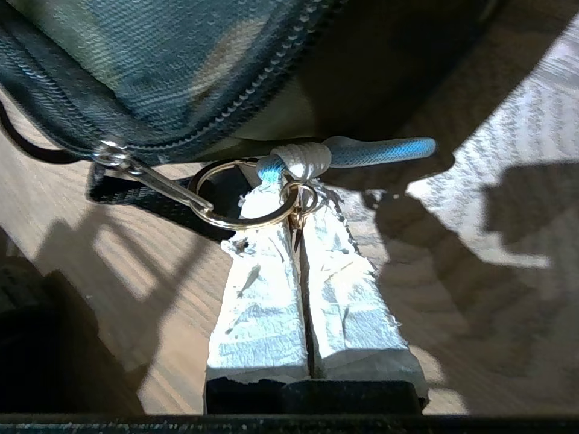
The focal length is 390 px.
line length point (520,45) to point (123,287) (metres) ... 0.327
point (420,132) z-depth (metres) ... 0.218
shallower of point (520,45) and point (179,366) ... point (520,45)
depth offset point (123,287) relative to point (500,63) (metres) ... 0.135
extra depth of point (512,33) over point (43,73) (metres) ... 0.097
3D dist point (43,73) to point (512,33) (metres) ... 0.204
